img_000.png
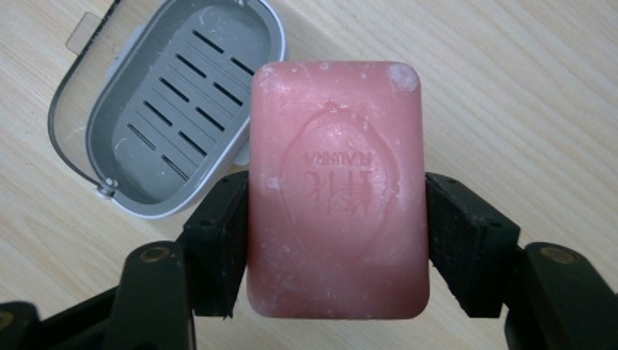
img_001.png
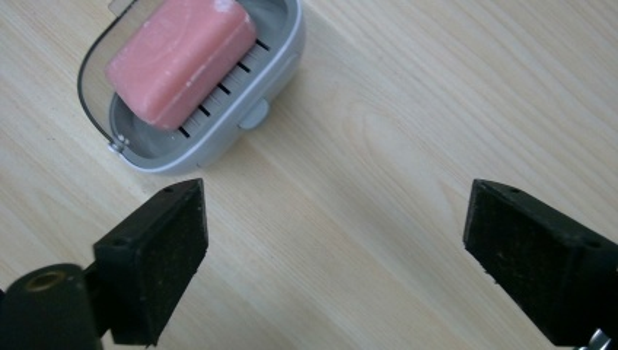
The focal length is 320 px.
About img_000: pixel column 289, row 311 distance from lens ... 8.6 cm
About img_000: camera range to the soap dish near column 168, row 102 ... 17.9 cm
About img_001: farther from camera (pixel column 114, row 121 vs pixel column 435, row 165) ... pixel column 435, row 165
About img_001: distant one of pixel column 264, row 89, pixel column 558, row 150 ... pixel column 558, row 150
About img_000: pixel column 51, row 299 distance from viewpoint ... 22.3 cm
